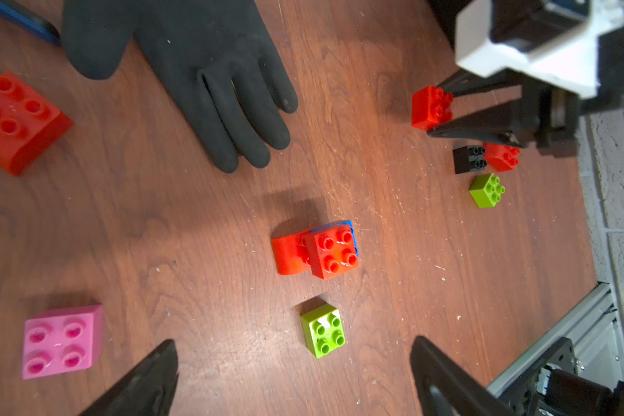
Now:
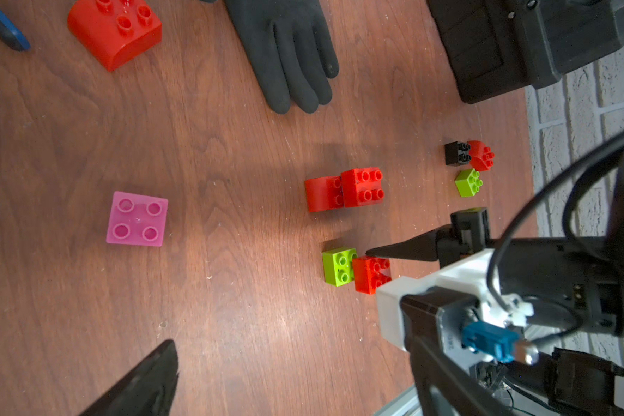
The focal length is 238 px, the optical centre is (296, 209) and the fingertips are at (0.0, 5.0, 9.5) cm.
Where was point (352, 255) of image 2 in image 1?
[333, 321]
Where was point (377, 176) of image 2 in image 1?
[345, 239]
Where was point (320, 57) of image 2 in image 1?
[272, 93]
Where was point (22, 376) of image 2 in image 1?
out of view
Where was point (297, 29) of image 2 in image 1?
[236, 70]
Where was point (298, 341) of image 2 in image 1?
out of view
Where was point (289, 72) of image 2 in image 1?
[229, 126]
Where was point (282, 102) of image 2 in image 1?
[226, 161]
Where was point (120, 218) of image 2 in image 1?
[34, 350]
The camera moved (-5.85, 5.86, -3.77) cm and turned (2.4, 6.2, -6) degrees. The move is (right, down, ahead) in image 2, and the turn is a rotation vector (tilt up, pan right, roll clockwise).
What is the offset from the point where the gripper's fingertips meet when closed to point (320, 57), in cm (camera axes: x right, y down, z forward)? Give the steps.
Same point in image 1: (272, 93)
Lens distortion: small
Corrected for the turn = (272, 93) rotated by (-2.4, -6.2, 6) degrees = (258, 100)
Parallax in x = 258 - 320 = -62 px
Pixels from centre = 258 - 296 = -38 px
Depth = (focal length * move right - pixels from centre * move ahead) / parallax = (238 * (-5.85) - (-38) * (-3.77)) / (-62) = (-1392.3 - 143.26) / (-62) = -1535.56 / (-62) = 24.8 cm
Right of the camera: about 2.5 cm
Down from the camera: about -14.9 cm
Offset = (right, down, depth) - fingertips = (2.5, -14.9, 24.8) - (0.0, 5.0, 9.5) = (2.5, -19.9, 15.3) cm
Would closing now pinch that exact spot? no
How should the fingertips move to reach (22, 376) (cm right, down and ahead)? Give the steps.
Same point in image 1: out of view, so can't triangulate
Depth: about 14.6 cm
Right of the camera: about -17.0 cm
Down from the camera: about 9.7 cm
Offset = (right, down, depth) - fingertips = (-17.0, 9.7, 14.6) - (0.0, 5.0, 9.5) = (-17.0, 4.7, 5.1) cm
Would closing now pinch that exact spot? no
